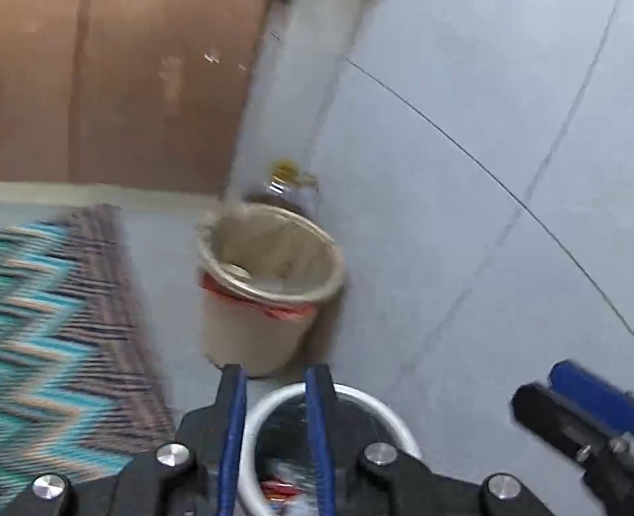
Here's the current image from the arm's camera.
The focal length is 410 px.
The point at column 201, row 106 lies at roughly 0.987 metres from the camera.
The point at column 221, row 114 has a depth from the camera of 1.020 metres.
From where the picture was taken, the point at column 183, row 230 is about 1.141 metres away.
The point at column 625, row 223 lies at roughly 0.295 metres from the camera.
The estimated distance from the point at column 625, row 223 to the point at column 536, row 492 is 0.285 metres.
Relative to the camera, the point at column 536, row 492 sits at a depth of 0.341 metres.
The distance between the camera and the point at column 60, row 286 comes out to 0.287 metres.
